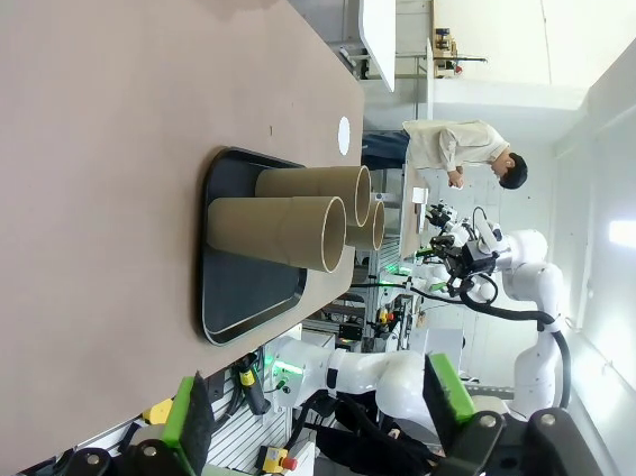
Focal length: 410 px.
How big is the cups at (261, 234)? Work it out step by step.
Real size ~ 16.7 cm
Endpoints: (207, 234), (344, 234)
Size in pixels = 344 - 207 = 137 px
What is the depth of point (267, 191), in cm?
58.7
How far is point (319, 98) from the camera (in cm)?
82.1
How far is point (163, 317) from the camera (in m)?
0.426
